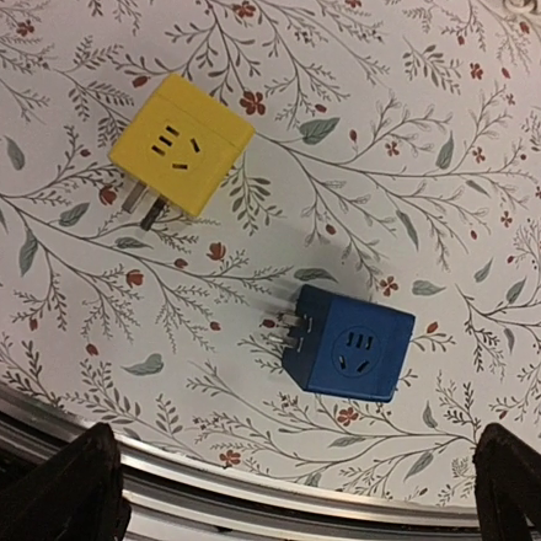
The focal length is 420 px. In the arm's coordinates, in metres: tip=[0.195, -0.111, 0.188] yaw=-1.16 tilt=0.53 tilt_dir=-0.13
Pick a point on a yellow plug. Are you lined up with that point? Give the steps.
Yellow plug: pixel (181, 146)
Where the gripper would land: (216, 321)
Error right in the image: about -0.026 m
Error up in the image: about 0.102 m
Image right, in the arm's axes = (cos(yaw), sin(yaw)) = (cos(-1.16), sin(-1.16)) = (0.399, -0.917)
Image up, in the arm's axes = (-sin(yaw), cos(yaw)) = (0.917, 0.399)
Move = error right * image right + error up * image up = -0.026 * (0.399, -0.917) + 0.102 * (0.917, 0.399) = (0.083, 0.065) m
Target = tip + move = (0.195, -0.111) + (0.083, 0.065) = (0.278, -0.046) m
Length of the move = sqrt(0.083^2 + 0.065^2) = 0.105 m
Lined up (within 0.02 m)? 0.105 >= 0.02, so no
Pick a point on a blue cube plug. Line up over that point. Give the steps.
Blue cube plug: pixel (353, 341)
Where the gripper would land: (216, 321)
Error right in the image: about 0.071 m
Error up in the image: about -0.004 m
Image right, in the arm's axes = (cos(yaw), sin(yaw)) = (cos(-1.16), sin(-1.16)) = (0.399, -0.917)
Image up, in the arm's axes = (-sin(yaw), cos(yaw)) = (0.917, 0.399)
Move = error right * image right + error up * image up = 0.071 * (0.399, -0.917) + (-0.004) * (0.917, 0.399) = (0.025, -0.067) m
Target = tip + move = (0.195, -0.111) + (0.025, -0.067) = (0.220, -0.178) m
Length of the move = sqrt(0.025^2 + (-0.067)^2) = 0.072 m
Lined up before the move (within 0.02 m)? 0.072 >= 0.02, so no
